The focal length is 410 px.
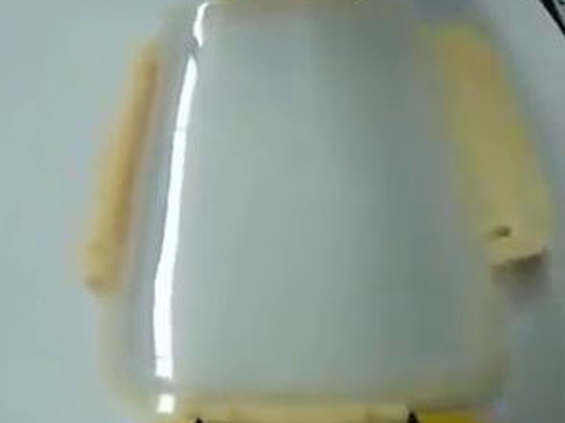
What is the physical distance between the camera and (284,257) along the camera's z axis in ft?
0.47

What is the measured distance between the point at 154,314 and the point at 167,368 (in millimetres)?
20

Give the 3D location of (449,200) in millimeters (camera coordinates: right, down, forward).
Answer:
(65, -5, 149)

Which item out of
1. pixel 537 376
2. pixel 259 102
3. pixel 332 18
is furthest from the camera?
pixel 332 18

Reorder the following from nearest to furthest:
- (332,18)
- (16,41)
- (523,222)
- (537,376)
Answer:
(537,376), (523,222), (332,18), (16,41)

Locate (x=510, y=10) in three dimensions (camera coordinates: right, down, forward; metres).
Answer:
(0.142, -0.130, 0.204)

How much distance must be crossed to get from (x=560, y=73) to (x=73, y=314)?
26.9cm

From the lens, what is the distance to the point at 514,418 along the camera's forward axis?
0.11 meters

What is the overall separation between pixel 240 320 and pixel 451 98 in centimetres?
13.4

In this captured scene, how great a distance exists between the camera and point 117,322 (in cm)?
13.7

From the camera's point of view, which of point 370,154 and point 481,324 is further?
point 370,154

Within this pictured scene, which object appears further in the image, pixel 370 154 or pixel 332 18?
pixel 332 18

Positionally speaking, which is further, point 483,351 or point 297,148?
point 297,148

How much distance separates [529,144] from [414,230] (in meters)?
0.08

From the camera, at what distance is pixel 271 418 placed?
0.10m

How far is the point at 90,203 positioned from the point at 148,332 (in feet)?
0.20

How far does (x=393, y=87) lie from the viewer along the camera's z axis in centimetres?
17.5

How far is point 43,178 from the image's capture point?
0.553 ft

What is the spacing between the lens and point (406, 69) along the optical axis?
18.0 centimetres

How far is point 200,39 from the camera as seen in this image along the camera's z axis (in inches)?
7.84

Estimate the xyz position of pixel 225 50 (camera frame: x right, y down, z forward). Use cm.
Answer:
(-3.0, -8.2, 19.3)

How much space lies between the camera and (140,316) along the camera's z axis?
0.452 feet

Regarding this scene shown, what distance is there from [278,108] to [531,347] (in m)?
0.14
